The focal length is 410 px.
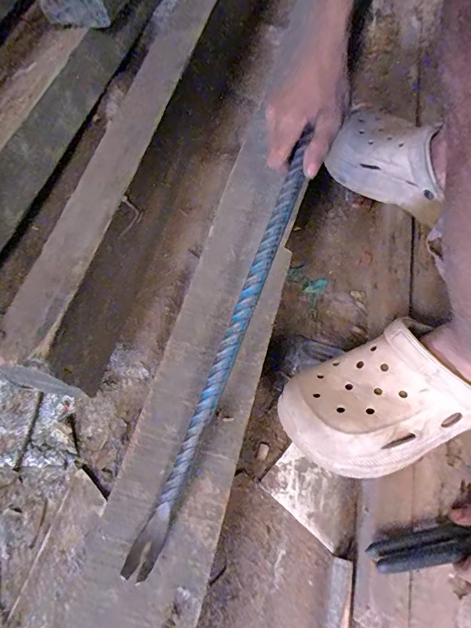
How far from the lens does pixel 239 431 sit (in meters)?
0.433

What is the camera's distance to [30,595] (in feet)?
1.368

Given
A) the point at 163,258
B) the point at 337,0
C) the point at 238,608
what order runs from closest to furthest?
the point at 337,0 → the point at 238,608 → the point at 163,258

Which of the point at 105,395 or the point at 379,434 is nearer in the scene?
the point at 379,434

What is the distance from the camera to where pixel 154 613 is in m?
0.359

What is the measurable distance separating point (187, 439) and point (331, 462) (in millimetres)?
148

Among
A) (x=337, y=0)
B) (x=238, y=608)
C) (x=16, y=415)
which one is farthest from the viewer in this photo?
(x=16, y=415)

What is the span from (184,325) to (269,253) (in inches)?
5.39

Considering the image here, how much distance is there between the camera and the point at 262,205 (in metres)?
0.553

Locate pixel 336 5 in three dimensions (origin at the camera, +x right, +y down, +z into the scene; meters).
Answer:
(0.090, -0.277, 0.368)

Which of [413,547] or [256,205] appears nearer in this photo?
[413,547]

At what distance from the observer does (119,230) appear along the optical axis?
0.490 m

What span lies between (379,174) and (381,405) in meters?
0.334

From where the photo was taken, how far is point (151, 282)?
590mm

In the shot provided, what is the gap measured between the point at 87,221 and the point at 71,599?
1.324ft

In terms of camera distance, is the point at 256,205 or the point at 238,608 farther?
the point at 256,205

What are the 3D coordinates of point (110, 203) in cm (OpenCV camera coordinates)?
(-14.9, -13.1, 48.7)

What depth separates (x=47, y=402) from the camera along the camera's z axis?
518mm

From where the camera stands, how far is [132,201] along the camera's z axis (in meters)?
0.510

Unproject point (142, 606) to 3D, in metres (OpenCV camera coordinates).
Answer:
(-0.082, 0.257, 0.361)

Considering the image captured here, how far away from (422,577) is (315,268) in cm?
40.0

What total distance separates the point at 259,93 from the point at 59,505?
0.759 metres

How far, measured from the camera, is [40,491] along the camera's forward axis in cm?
46.8
